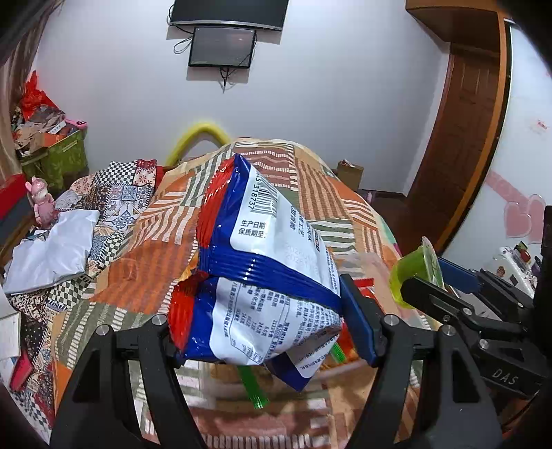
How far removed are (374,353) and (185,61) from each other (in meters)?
1.575

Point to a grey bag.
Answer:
[52, 252]

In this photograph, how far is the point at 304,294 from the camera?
0.081m

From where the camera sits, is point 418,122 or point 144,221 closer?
point 144,221

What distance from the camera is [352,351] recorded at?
17.6 cm

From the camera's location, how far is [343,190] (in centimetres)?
62.2

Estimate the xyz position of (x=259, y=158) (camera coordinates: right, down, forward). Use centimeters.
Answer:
(-5.1, -19.1, 60.3)

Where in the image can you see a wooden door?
(462, 114)

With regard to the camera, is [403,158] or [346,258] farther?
[403,158]

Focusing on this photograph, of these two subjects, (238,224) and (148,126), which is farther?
(148,126)

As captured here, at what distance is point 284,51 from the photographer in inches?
43.43

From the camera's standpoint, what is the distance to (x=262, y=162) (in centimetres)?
58.9

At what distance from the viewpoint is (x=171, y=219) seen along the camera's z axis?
0.399m

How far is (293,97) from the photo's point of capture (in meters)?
1.339

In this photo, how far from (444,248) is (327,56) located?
1604 millimetres

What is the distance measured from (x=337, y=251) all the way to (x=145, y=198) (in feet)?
2.520

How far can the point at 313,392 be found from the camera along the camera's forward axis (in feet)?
0.600

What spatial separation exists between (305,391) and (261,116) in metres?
1.535

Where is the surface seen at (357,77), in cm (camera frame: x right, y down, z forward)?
(63.3, -114.6, 130.0)
